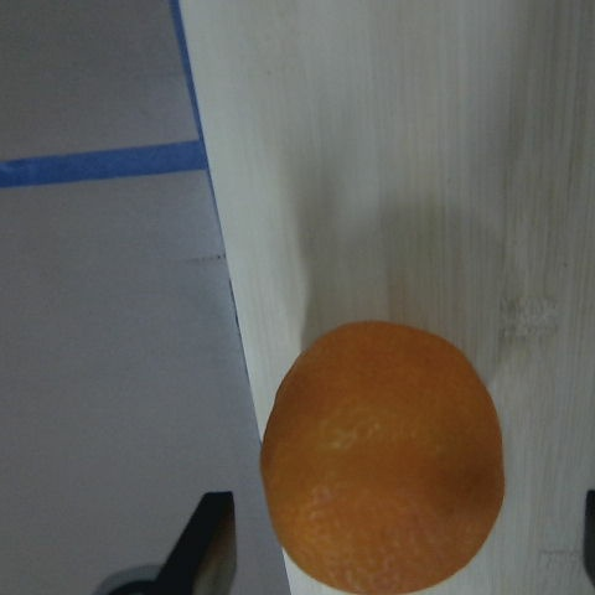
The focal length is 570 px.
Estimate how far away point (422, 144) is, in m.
0.174
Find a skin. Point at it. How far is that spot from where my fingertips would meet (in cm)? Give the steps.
Where the fingertips would meet: pixel (404, 506), depth ≈ 16.0 cm
Skin: pixel (407, 564), depth ≈ 14.9 cm
Forward = object depth − fingertip depth = 14.9 − 16.0 = -1.1 cm
Right of the fingertips ≈ 0.0 cm
Down from the fingertips ≈ 1.1 cm
Straight-line distance = √(forward² + right² + down²) = √((-1.1)² + 0.0² + 1.1²) = 1.6 cm
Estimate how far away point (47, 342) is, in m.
0.232
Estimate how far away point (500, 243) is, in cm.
18.4
